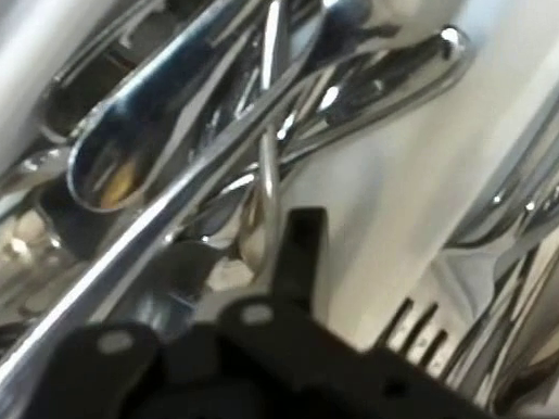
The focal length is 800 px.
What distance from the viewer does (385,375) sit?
95 millimetres

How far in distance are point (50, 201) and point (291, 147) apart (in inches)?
2.31

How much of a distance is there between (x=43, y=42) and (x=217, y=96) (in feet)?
0.14

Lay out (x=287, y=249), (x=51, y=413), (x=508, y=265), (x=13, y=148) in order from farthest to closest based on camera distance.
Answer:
1. (x=508, y=265)
2. (x=13, y=148)
3. (x=287, y=249)
4. (x=51, y=413)

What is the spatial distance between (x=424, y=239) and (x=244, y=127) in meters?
0.05

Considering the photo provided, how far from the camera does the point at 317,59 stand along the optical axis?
0.20m

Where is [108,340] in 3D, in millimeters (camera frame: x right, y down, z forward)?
(-22, 17, 112)

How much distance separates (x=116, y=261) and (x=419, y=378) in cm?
11.6

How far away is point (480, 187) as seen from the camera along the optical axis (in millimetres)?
203

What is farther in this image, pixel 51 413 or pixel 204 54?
pixel 204 54

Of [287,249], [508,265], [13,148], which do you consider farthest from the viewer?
[508,265]

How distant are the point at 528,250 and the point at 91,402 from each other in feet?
0.47

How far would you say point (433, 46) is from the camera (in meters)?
0.20

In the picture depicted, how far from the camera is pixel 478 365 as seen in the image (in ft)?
0.72

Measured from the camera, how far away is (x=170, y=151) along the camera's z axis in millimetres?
199

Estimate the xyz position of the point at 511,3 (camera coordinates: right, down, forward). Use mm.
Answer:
(62, -55, 205)

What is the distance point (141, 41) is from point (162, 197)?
3.7cm

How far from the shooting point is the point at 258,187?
0.670 feet

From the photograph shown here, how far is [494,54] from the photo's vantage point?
0.20m

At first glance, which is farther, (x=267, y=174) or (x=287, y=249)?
(x=267, y=174)

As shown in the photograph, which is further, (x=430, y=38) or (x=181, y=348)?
(x=430, y=38)

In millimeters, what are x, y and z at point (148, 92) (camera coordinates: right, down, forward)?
(-30, -28, 194)

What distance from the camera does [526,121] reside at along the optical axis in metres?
0.19
